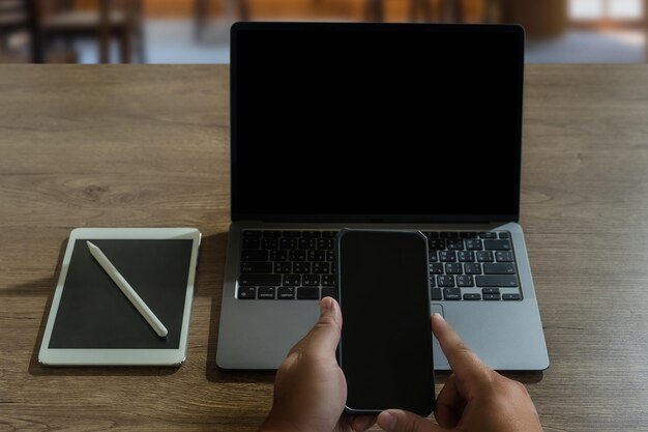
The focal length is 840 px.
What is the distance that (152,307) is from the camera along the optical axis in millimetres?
909

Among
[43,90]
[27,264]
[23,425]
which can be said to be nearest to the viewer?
[23,425]

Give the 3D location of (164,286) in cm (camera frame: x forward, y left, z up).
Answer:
(93, 18, -8)

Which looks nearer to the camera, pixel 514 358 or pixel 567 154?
pixel 514 358

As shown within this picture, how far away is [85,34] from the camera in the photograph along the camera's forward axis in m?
2.90

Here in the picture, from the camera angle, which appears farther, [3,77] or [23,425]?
[3,77]

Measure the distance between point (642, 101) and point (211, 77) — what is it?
63 centimetres

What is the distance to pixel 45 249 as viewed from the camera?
986 millimetres

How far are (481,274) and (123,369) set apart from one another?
0.40m

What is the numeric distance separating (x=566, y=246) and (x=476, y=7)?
7.85 ft

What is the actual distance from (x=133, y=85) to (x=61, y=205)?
0.86ft

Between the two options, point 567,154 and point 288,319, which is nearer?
point 288,319

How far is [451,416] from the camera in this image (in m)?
0.80

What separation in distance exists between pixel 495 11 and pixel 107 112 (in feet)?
7.07

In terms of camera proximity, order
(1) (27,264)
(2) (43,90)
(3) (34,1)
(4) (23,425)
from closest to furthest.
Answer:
(4) (23,425) < (1) (27,264) < (2) (43,90) < (3) (34,1)

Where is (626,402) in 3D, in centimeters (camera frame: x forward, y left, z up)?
(83, -30, -19)

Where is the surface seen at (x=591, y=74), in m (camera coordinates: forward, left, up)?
(1.26, -0.40, 0.21)

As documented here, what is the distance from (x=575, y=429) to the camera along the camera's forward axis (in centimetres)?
81

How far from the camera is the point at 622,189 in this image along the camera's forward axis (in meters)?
1.07

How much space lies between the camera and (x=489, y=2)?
9.99 feet

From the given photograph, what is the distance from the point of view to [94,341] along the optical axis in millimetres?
871

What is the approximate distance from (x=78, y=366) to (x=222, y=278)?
187 mm

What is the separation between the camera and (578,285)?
37.3 inches
